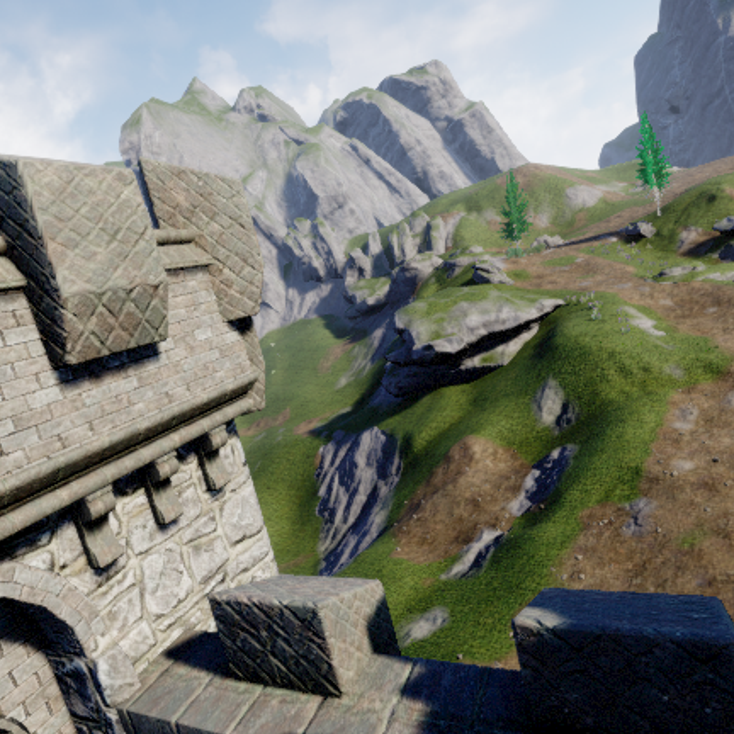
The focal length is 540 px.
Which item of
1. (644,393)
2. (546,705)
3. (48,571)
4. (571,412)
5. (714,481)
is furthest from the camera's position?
(571,412)

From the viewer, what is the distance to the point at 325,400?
6735 centimetres

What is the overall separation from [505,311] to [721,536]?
2586 cm

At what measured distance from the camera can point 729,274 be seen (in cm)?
4684

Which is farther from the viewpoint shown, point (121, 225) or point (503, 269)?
point (503, 269)

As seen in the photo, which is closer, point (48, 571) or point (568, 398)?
point (48, 571)

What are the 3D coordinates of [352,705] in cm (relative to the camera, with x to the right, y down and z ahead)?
(-14, 307, 472)

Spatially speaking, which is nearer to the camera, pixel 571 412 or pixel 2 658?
pixel 2 658

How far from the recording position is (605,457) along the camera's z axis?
29.6 m

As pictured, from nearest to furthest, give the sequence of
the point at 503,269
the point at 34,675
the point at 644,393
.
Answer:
the point at 34,675 < the point at 644,393 < the point at 503,269

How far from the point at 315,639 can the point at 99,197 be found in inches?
184

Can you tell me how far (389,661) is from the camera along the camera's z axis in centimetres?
520

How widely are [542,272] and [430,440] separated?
25845 millimetres

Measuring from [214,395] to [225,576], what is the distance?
2599mm

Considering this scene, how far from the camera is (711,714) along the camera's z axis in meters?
3.58

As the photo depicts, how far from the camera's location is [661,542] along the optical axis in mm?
23460

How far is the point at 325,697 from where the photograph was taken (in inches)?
192

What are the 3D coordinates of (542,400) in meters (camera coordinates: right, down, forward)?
(11.67, 2.39, 38.04)

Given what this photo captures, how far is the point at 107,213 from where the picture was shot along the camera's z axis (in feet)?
17.3

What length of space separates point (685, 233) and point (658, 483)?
4045 cm

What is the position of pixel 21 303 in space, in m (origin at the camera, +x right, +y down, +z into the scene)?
(-3.22, -0.59, 4.80)

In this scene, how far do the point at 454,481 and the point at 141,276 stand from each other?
3193 cm

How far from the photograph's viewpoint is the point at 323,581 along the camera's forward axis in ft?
18.9
